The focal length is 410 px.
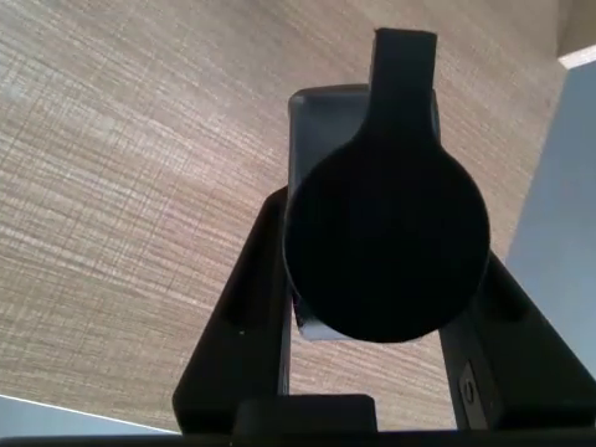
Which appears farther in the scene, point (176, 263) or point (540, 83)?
point (540, 83)

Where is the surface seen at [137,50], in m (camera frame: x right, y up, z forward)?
(-0.076, 0.082, 0.194)

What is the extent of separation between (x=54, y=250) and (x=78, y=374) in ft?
0.192

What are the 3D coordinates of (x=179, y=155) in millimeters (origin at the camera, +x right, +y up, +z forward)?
(-58, 34, 204)

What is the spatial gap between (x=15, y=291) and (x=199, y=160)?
0.324 ft

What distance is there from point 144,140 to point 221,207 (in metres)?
0.049

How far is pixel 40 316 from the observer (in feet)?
0.607

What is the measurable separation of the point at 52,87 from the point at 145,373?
139mm

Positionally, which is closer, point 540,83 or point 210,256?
point 210,256

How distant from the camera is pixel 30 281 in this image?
0.183m

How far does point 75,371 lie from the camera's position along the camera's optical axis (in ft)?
0.624

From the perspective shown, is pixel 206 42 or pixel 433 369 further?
pixel 433 369

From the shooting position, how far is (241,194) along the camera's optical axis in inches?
8.55

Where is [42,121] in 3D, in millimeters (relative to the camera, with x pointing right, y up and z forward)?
(-112, 45, 183)

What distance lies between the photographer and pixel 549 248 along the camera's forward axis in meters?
1.401

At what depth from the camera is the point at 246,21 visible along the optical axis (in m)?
0.212

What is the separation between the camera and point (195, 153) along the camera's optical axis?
20.7 cm

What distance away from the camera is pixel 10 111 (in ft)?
0.590

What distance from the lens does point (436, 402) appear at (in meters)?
0.271

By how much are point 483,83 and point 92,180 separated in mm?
251

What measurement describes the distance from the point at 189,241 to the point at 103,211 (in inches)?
1.62
